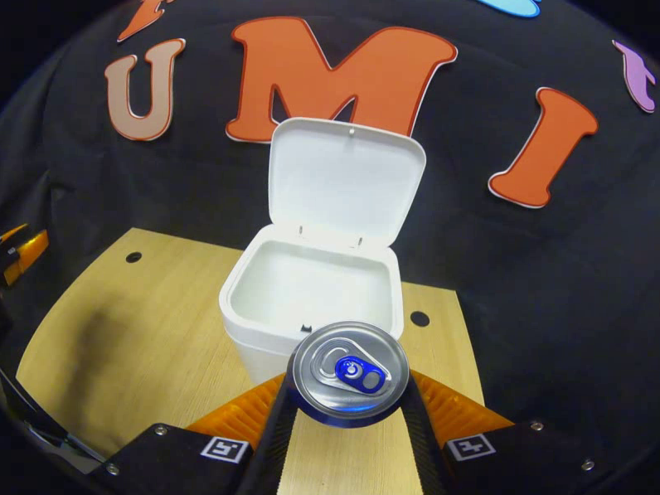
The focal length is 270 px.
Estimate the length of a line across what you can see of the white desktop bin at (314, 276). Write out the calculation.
Actual span ≈ 20.7 cm
Edges: (249, 246), (397, 265)
Span in pixels = √((397 − 249)² + (265 − 246)²) = 149 px
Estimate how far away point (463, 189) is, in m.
0.439
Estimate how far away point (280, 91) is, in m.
0.324
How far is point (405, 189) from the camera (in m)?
0.312
